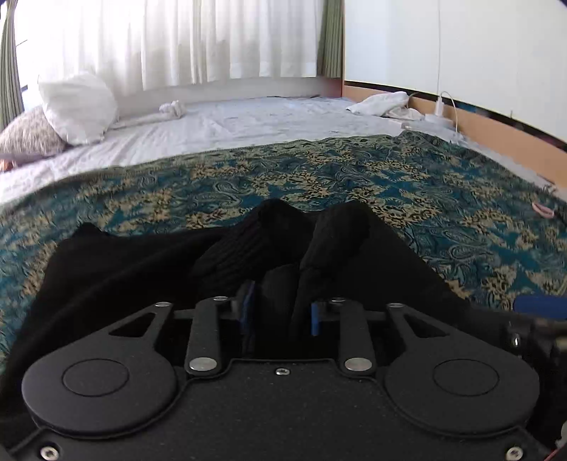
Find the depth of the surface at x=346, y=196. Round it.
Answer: 37 centimetres
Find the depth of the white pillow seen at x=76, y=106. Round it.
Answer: 73 centimetres
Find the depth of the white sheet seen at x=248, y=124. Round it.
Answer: 83 centimetres
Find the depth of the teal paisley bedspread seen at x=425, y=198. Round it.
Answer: 36 centimetres
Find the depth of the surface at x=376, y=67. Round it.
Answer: 118 centimetres
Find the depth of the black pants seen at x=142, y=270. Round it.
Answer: 17 centimetres
